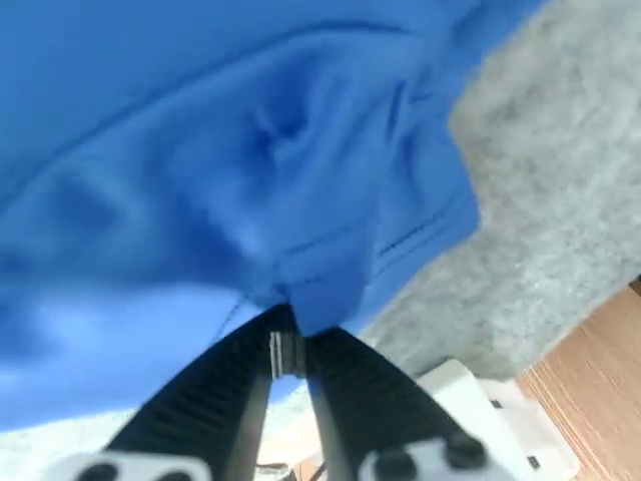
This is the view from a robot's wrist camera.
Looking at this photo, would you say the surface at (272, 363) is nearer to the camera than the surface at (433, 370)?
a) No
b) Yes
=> b) Yes
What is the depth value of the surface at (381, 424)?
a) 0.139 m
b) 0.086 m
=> b) 0.086 m
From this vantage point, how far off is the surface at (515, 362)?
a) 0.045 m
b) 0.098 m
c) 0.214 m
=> c) 0.214 m
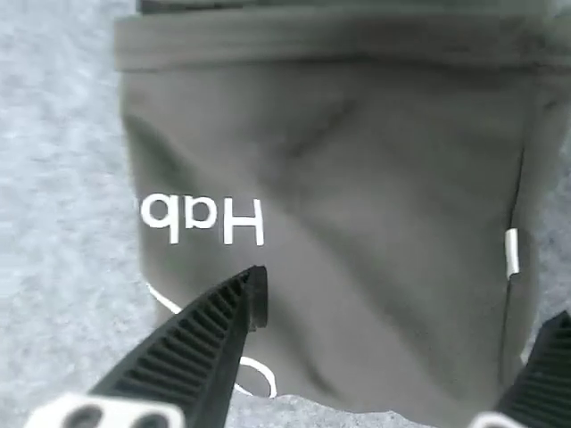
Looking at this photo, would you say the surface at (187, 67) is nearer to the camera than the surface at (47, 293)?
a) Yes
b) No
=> a) Yes
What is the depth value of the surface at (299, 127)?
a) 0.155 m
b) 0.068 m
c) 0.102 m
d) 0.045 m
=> a) 0.155 m
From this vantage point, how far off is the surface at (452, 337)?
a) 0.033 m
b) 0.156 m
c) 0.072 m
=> b) 0.156 m
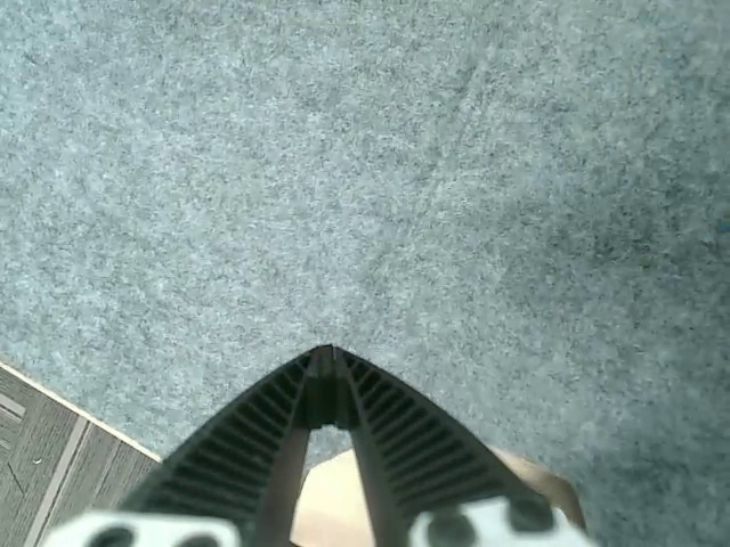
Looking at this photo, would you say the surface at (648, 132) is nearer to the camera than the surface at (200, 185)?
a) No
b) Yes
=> b) Yes
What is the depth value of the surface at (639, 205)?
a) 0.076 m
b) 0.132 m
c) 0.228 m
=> c) 0.228 m
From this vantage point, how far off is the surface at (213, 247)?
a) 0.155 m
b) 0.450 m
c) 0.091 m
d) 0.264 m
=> d) 0.264 m
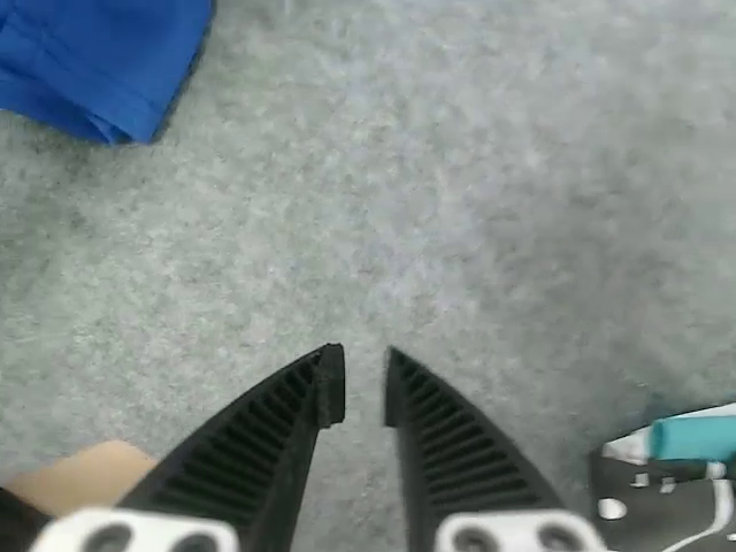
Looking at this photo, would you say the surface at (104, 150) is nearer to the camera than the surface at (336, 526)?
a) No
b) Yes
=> b) Yes
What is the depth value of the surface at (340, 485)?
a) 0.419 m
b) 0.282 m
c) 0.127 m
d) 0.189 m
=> b) 0.282 m
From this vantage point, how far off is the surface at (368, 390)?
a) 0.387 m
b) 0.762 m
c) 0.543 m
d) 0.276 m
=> d) 0.276 m
